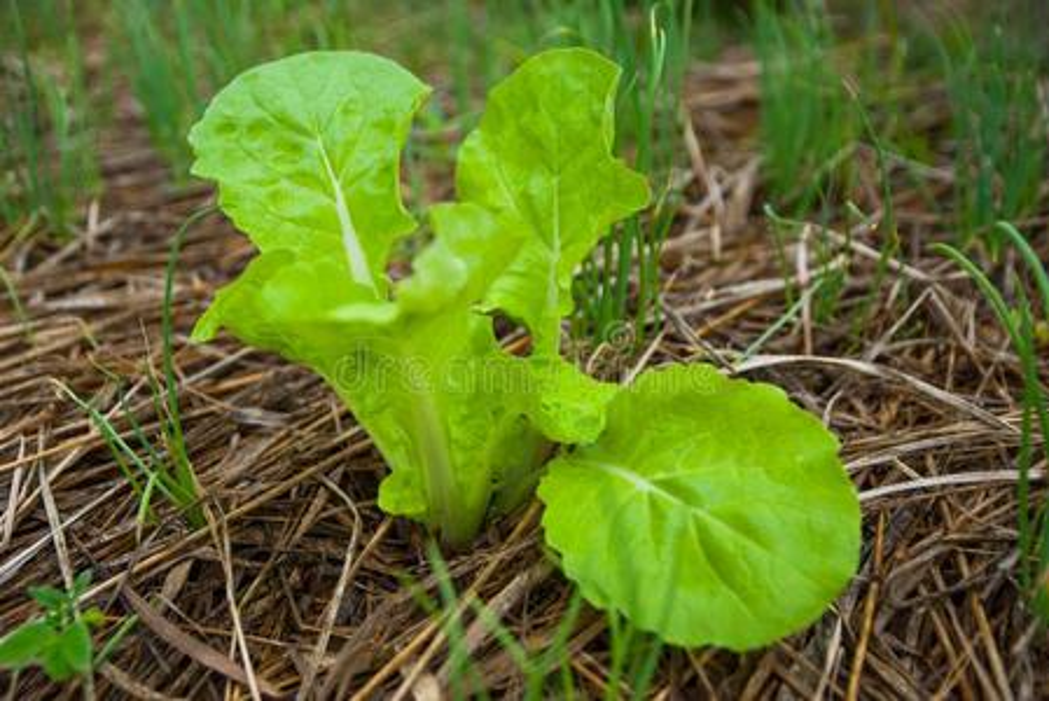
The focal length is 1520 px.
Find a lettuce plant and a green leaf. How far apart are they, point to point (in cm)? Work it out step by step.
Lettuce plant: pixel (489, 414), depth: about 41.5 cm
Green leaf: pixel (706, 510), depth: about 38.3 cm
Gap in the image plane: about 6.0 cm
Depth gap = 41.5 - 38.3 = 3.2 cm
Distance = sqrt(gap in the image plane^2 + depth gap^2) = sqrt(6.0^2 + 3.2^2) = 6.8 cm
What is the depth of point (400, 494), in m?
0.41
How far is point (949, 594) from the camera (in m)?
0.40
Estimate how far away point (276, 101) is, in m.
0.43
